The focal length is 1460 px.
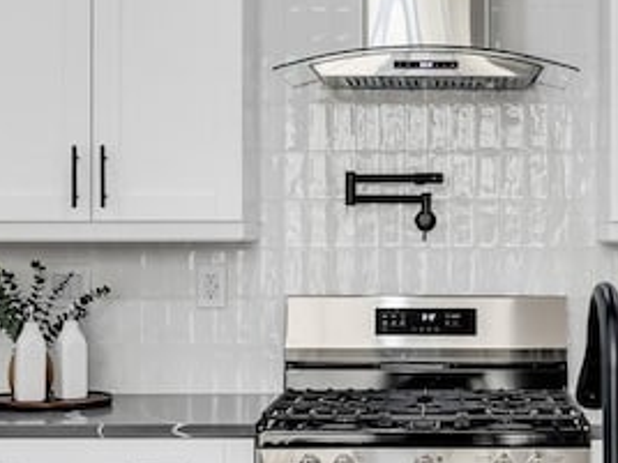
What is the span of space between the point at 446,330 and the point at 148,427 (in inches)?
35.6

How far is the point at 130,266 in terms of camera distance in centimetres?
402

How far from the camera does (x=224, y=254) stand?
157 inches

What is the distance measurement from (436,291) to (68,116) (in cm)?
107

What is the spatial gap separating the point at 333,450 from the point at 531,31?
1.33 metres

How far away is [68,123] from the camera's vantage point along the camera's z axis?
3675 mm

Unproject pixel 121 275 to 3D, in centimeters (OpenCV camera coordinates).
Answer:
(-51, 12, 403)

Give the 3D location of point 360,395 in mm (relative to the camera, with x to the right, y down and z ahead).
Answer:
(133, 418, 3748)

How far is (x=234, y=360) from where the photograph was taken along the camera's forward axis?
4.00 metres

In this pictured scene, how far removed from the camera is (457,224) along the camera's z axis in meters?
3.93

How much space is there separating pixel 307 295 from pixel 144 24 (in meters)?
0.85

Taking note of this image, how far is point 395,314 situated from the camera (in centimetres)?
388

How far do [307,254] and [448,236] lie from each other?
0.38m

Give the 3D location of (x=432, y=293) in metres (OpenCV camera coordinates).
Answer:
(0.33, 0.17, 3.92)

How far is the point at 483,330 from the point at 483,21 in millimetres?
823

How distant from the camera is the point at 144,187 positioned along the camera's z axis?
144 inches

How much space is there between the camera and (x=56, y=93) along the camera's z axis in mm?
3676

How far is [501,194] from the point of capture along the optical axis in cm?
391
